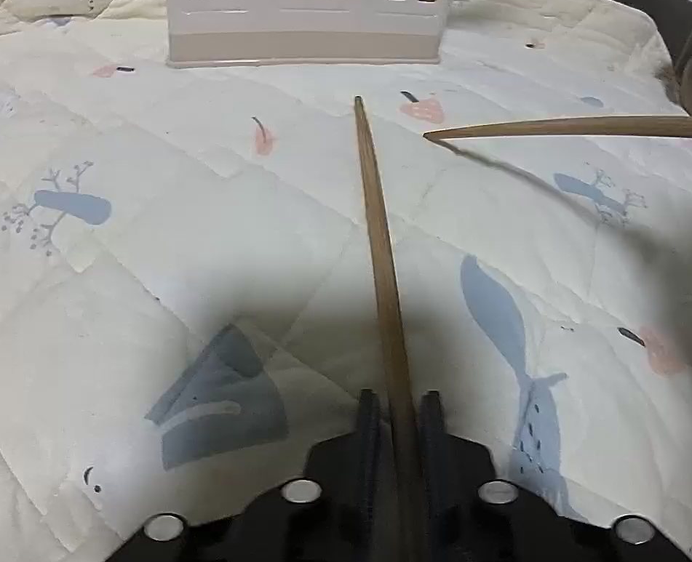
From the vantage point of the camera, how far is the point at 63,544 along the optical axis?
88 millimetres

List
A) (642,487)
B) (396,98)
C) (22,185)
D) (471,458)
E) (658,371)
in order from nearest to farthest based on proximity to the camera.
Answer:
(471,458) < (642,487) < (658,371) < (22,185) < (396,98)

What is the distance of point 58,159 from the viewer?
186mm

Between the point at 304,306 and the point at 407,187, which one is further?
the point at 407,187

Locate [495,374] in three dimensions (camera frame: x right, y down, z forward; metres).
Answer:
(0.047, 0.030, 0.135)

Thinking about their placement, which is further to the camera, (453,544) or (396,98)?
(396,98)

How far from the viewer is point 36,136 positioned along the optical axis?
0.646ft

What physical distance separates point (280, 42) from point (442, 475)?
0.263 m

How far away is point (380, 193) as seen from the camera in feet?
0.608

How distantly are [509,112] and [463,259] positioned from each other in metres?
0.144

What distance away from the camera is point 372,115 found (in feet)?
0.755

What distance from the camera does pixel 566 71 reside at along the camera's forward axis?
13.19 inches

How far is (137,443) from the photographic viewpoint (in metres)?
0.111

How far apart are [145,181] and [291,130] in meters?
0.076

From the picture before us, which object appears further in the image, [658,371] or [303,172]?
[303,172]

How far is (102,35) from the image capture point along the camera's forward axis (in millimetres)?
267

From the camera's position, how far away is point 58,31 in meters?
0.257

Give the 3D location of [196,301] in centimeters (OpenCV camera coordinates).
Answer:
(-5.0, 0.7, 14.4)

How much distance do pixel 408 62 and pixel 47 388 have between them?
0.932 feet

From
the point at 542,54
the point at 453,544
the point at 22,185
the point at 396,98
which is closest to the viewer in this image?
the point at 453,544

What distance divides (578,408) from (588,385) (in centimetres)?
1.0

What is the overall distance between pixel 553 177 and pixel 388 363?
0.485 feet

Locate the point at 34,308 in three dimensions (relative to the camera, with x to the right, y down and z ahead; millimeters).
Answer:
(-113, 9, 133)
